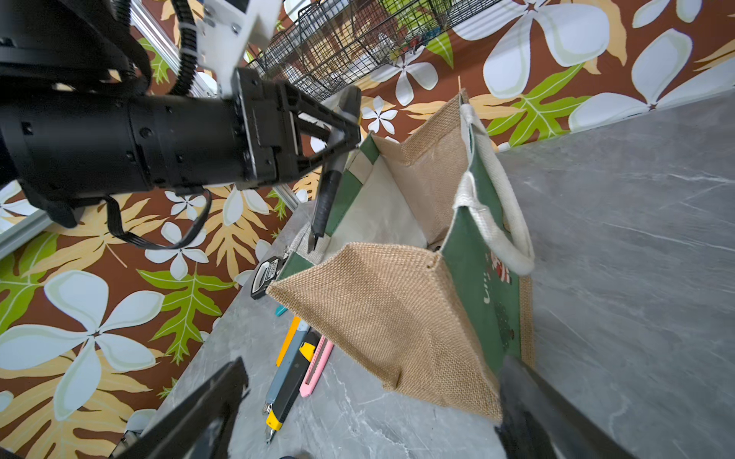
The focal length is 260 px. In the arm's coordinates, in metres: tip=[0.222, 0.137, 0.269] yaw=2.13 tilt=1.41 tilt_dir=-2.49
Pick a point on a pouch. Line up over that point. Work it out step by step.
Pouch: at (397, 310)
Where the gripper would land: below the picture
Gap right in the picture ~ -0.026 m
Gap up in the picture ~ 0.100 m
Picture right, in the arm's axes = (cos(yaw), sin(yaw)) = (cos(2.13), sin(2.13)) = (-0.531, 0.848)
Picture up, in the arm's axes = (-sin(yaw), cos(yaw)) = (-0.848, -0.531)
Move = gap right * picture right + gap up * picture up = -0.026 * (-0.531, 0.848) + 0.100 * (-0.848, -0.531) = (-0.071, -0.075) m
Target = tip + move = (0.222, 0.137) + (-0.071, -0.075) = (0.151, 0.062) m
Length of the move = sqrt((-0.071)**2 + (-0.075)**2) = 0.103 m
Lined up before the move (within 0.02 m)? 0.103 >= 0.02, so no
